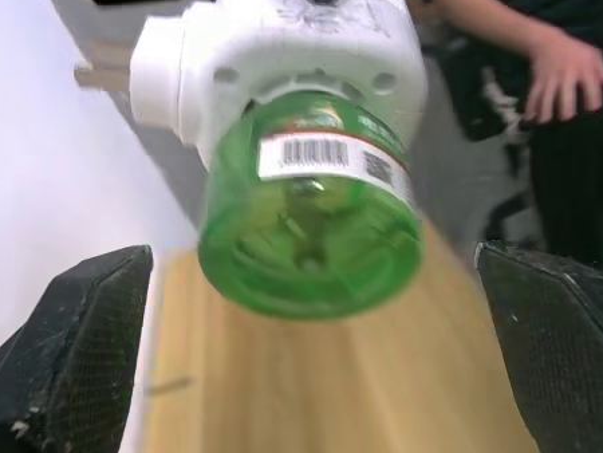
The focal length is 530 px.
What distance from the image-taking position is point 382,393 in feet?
1.184

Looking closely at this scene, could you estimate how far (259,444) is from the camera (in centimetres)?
36.8

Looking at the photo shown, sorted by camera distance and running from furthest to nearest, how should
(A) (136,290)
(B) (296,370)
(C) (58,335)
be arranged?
1. (B) (296,370)
2. (A) (136,290)
3. (C) (58,335)

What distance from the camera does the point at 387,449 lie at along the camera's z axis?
32.7 cm

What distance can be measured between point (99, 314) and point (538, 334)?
0.066 meters

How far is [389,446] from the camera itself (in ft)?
1.073

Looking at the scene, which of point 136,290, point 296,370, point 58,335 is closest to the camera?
point 58,335

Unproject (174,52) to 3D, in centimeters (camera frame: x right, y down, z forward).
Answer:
(-3.1, -4.2, 12.5)

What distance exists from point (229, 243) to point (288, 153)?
21mm

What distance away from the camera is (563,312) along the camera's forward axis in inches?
3.03

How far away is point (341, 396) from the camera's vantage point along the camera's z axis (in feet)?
1.228

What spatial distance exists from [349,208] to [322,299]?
0.084ft

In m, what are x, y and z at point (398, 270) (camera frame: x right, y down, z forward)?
(0.020, 0.009, 0.110)

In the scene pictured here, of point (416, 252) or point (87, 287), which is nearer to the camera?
point (87, 287)

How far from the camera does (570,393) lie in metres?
0.075

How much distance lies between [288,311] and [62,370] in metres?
0.062

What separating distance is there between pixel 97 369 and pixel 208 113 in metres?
0.069

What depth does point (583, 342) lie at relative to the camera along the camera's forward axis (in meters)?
0.073

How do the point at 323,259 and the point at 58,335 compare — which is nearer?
the point at 58,335

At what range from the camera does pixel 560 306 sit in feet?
0.255

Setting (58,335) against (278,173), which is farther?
(278,173)

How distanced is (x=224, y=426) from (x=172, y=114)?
0.321m

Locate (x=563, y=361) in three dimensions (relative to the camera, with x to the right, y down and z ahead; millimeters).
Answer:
(37, 19, 77)
